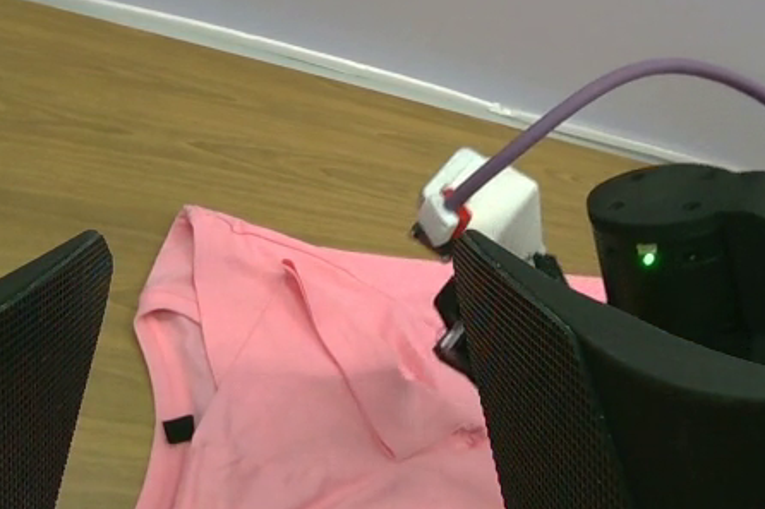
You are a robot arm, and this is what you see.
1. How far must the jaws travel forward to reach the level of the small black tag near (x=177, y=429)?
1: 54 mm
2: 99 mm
1
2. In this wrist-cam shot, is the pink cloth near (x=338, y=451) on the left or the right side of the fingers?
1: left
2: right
2
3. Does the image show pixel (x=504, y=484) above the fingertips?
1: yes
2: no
2
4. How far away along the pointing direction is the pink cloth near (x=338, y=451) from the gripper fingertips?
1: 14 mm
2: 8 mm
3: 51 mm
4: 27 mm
3
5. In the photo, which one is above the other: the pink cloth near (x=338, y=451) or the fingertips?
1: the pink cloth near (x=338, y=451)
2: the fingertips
2
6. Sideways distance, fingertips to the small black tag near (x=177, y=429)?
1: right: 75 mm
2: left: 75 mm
2
